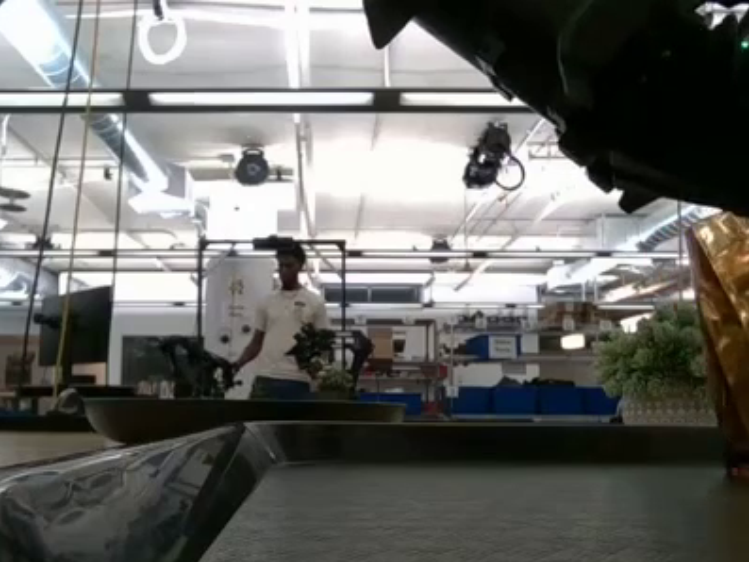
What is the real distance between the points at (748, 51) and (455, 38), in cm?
29.6
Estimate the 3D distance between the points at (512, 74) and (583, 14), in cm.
8.8
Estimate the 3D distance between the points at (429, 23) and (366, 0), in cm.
3.3
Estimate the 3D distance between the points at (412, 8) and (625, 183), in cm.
13.6
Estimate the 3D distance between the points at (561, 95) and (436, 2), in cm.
10.4
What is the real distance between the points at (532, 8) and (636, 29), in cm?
8.8
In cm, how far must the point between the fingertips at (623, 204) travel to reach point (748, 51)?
13.2
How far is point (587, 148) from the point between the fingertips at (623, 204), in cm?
22.4
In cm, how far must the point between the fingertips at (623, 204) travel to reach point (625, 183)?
25.5
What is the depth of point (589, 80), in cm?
19.8
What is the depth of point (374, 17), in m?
0.305
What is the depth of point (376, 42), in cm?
32.3
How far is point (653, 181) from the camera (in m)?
0.283
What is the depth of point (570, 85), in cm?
20.4
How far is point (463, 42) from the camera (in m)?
0.294
